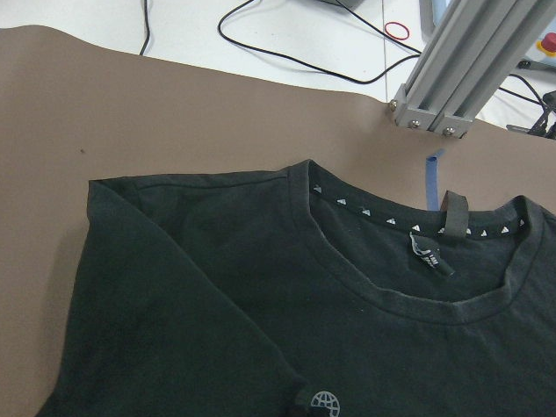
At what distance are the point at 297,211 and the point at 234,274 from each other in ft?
0.220

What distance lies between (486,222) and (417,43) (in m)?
0.402

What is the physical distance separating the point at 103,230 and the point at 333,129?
20.6 cm

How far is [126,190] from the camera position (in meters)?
0.278

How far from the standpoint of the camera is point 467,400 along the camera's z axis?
254 millimetres

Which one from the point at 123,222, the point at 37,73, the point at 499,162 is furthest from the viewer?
the point at 499,162

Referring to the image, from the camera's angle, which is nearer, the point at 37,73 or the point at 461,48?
the point at 461,48

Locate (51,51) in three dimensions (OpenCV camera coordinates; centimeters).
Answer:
(-19.7, -13.7, 35.5)

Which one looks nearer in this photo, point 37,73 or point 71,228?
point 71,228

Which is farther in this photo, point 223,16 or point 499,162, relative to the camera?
point 223,16

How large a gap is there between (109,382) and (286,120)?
0.240 m

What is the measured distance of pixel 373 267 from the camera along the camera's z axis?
0.292 m

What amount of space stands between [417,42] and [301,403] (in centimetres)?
57.4

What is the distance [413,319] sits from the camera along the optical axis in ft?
0.900

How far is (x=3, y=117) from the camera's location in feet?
1.029

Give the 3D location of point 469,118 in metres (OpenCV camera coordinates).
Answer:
(0.165, -0.078, 0.351)

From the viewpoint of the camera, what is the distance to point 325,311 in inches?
10.53

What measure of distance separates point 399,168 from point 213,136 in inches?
6.22

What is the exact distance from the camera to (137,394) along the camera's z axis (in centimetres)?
22.3

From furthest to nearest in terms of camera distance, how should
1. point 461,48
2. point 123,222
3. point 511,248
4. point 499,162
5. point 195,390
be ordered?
1. point 499,162
2. point 511,248
3. point 461,48
4. point 123,222
5. point 195,390

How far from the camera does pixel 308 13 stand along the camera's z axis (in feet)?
2.050

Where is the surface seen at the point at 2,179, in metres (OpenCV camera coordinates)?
(-0.194, -0.020, 0.287)

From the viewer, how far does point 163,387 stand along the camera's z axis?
0.227 meters
